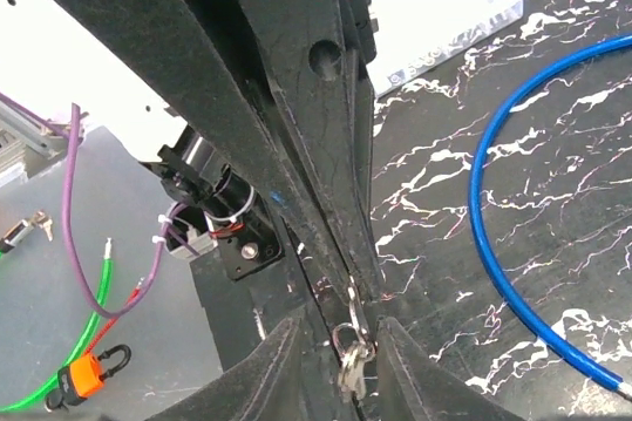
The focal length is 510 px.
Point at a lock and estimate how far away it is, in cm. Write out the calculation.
Location: (82, 378)
Edges: (46, 406), (123, 345)
Span in the image = √((123 − 46)² + (406 − 345)²) = 98 px
Physical span ≈ 11.0 cm
Distance = focal length × physical span ÷ span in the image = 510 × 11.0 ÷ 98 = 57.2 cm
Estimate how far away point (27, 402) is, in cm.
59.4
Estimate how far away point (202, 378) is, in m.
0.536
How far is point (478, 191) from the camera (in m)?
0.509
